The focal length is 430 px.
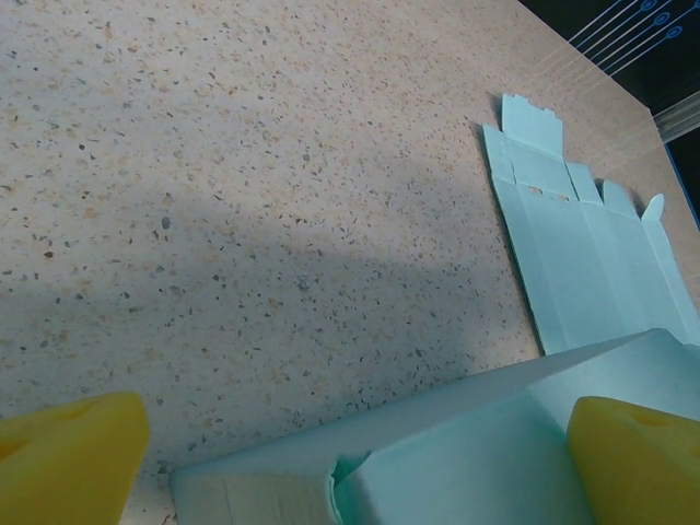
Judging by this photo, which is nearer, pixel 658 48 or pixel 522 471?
pixel 522 471

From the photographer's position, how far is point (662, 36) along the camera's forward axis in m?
0.573

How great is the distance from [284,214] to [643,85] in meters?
0.708

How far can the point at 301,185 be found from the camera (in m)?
0.217

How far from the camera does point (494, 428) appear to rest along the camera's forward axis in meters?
0.088

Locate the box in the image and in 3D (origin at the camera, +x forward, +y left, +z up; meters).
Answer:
(459, 448), at (0.080, -0.021, -0.035)

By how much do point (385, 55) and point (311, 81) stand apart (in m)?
0.085

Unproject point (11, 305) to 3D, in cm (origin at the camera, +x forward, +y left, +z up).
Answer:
(13.2, 10.6, -1.4)

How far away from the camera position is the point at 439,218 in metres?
0.272

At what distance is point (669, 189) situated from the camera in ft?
1.969

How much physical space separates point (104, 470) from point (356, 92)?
24.5cm

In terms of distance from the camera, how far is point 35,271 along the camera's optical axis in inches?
5.49

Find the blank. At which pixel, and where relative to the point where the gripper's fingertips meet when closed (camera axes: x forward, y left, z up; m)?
(591,264), offset (0.278, -0.210, 0.032)

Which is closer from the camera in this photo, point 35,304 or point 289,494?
point 289,494

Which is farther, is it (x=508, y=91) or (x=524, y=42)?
(x=524, y=42)

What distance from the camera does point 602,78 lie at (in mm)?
605

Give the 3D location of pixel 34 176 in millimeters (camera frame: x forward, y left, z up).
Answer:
(149, 112, 30)

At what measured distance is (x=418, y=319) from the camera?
0.231 m

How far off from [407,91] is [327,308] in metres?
0.185
